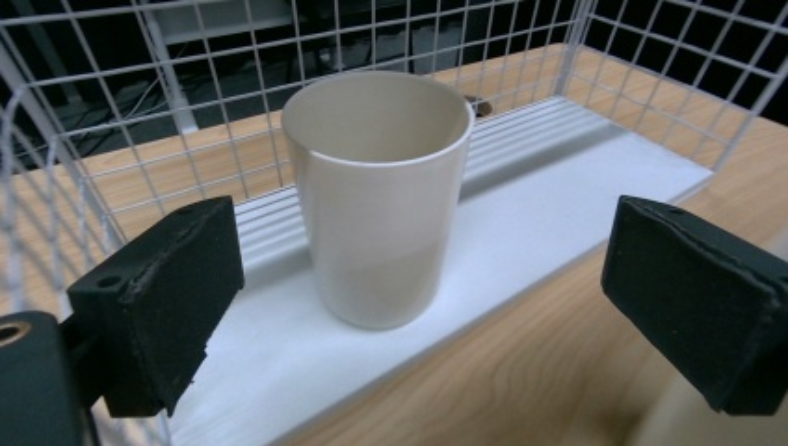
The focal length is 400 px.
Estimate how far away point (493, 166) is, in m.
0.30
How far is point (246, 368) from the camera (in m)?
0.18
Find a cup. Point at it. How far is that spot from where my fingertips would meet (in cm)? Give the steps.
Where the fingertips would meet: pixel (430, 230), depth ≈ 11.2 cm
Cup: pixel (378, 125), depth ≈ 18.9 cm
Ahead = object depth − fingertip depth = 18.9 − 11.2 = 7.7 cm
Right of the fingertips ≈ -1.7 cm
Down from the fingertips ≈ -4.8 cm
Distance = √(ahead² + right² + down²) = √(7.7² + (-1.7)² + (-4.8)²) = 9.2 cm
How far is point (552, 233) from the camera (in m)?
0.26
